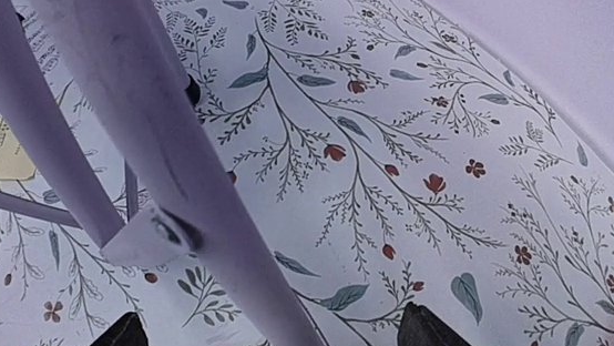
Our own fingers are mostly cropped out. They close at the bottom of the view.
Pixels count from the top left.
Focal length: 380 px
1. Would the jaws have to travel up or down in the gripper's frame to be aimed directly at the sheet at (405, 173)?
Move the gripper down.
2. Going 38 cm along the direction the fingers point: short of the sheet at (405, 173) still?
no
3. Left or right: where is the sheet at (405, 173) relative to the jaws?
It's right for the sheet at (405, 173).
